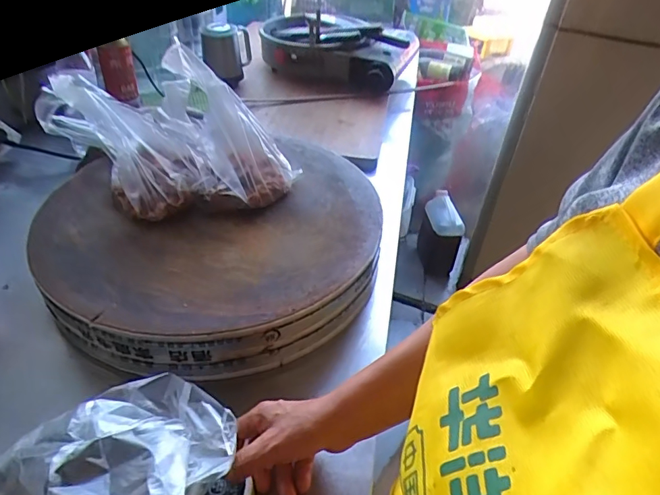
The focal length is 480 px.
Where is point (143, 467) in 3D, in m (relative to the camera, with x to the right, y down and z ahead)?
(-0.141, 0.167, 0.360)

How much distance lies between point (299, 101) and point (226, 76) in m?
0.171

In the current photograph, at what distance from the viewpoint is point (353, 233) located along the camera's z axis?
0.642 metres

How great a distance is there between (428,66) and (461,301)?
178.5 centimetres

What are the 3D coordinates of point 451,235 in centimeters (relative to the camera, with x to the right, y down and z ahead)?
(46.8, -4.5, 182.6)

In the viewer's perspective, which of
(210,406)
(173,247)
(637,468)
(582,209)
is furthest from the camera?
(173,247)

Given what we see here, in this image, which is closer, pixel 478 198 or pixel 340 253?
pixel 340 253

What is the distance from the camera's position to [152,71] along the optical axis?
3.138 ft

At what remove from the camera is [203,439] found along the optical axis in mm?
414

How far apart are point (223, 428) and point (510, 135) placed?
4.694 ft

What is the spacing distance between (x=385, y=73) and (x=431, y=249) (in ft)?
2.689

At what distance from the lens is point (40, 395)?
0.529 metres

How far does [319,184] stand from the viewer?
0.731 m

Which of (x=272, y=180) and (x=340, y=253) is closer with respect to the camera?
(x=340, y=253)

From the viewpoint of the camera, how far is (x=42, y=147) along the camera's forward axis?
2.646 feet

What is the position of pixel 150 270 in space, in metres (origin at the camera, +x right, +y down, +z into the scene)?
(-0.211, 0.027, 0.558)

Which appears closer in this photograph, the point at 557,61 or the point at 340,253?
the point at 340,253

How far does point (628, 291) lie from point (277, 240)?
472 mm

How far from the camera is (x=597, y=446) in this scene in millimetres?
155

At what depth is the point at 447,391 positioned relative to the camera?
0.231 metres

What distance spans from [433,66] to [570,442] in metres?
1.925

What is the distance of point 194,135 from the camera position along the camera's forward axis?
63.7 centimetres

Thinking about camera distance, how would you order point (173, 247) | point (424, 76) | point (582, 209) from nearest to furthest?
1. point (582, 209)
2. point (173, 247)
3. point (424, 76)
